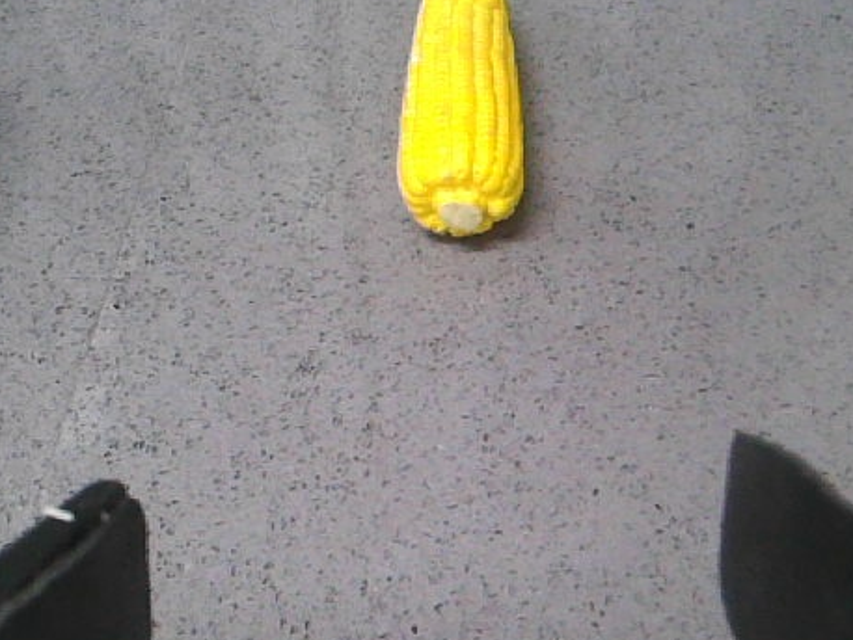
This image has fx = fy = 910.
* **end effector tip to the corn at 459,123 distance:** 0.264 m
